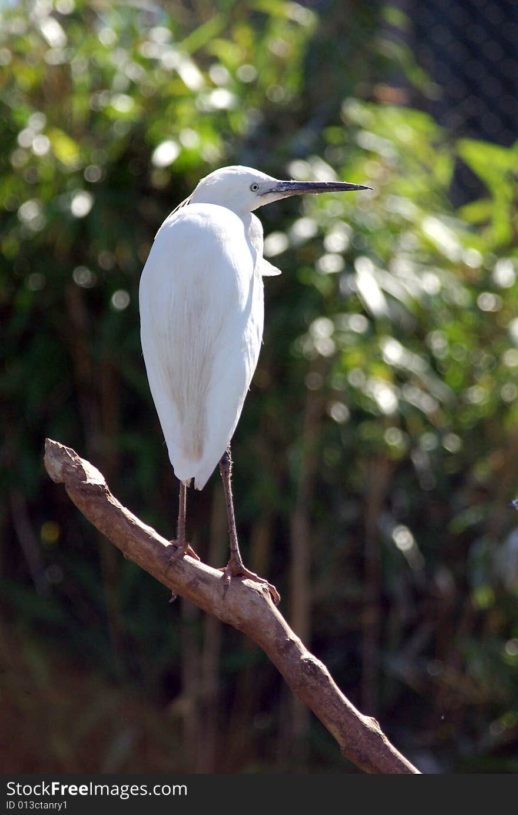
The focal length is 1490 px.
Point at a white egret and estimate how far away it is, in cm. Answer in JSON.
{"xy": [208, 323], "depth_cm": 137.7}
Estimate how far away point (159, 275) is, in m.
1.381
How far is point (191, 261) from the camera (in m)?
1.368
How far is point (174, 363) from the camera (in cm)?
138.3
